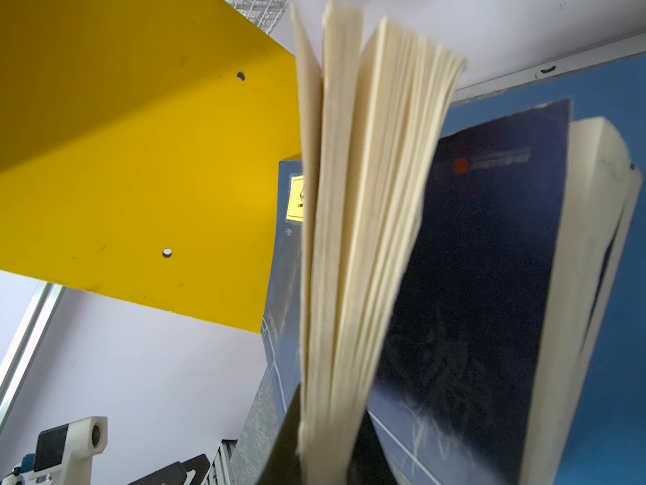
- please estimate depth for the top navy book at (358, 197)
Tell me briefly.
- 6.9 cm from the camera.
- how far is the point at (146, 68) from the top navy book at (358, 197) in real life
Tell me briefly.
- approx 18.9 cm
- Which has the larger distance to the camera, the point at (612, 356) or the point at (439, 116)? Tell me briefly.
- The point at (612, 356) is the farther one.
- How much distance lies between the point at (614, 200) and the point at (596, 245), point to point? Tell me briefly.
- Looks like 1.7 cm.
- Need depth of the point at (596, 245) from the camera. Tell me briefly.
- Somewhere near 9.2 cm.
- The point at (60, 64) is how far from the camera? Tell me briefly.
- That's 16.2 cm.
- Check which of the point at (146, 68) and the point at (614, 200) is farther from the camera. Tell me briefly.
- Probably the point at (146, 68).
